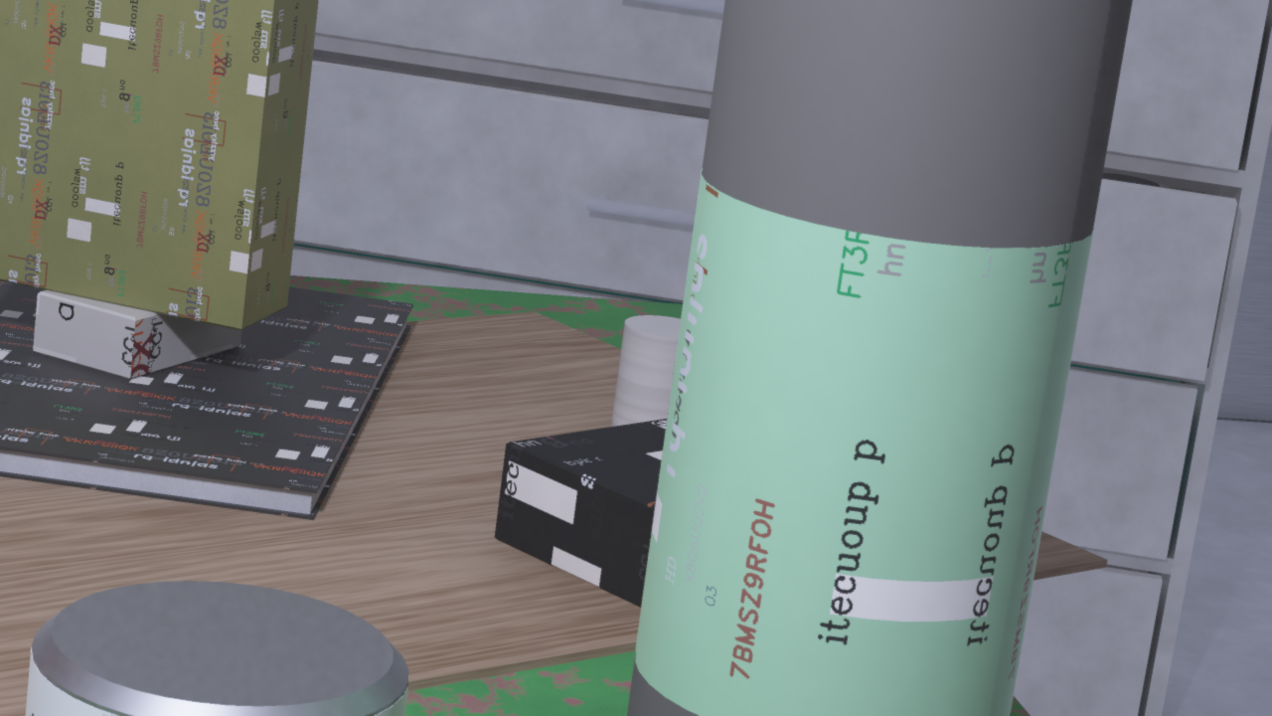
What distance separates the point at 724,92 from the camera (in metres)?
0.656

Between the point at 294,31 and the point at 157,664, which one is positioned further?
the point at 294,31

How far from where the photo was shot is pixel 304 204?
7.981 ft

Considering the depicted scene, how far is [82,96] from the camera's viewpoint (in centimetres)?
95.8

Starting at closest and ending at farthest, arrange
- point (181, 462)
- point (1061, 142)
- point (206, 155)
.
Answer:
1. point (1061, 142)
2. point (181, 462)
3. point (206, 155)

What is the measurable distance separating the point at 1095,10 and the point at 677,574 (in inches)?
6.08

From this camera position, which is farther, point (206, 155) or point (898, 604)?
point (206, 155)

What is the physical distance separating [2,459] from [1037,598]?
1.683 meters

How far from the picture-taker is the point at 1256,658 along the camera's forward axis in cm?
279.8

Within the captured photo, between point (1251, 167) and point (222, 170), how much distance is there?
61.57 inches

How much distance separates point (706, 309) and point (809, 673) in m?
0.082

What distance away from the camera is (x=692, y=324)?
669 millimetres

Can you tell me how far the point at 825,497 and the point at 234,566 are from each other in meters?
0.244

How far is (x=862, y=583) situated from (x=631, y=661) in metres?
0.172

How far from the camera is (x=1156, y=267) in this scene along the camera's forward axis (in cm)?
236.2

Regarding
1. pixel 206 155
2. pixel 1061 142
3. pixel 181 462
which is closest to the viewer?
pixel 1061 142

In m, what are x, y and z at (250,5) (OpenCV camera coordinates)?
(-0.119, -0.109, 0.935)

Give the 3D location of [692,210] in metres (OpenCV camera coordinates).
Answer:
(0.044, -0.117, 2.395)

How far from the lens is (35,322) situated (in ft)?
3.331

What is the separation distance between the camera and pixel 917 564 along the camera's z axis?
652 mm

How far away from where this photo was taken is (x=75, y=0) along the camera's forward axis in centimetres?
95.2

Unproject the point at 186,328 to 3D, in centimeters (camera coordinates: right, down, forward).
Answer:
(-14.6, -1.0, 98.6)

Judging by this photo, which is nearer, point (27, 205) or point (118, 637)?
point (118, 637)
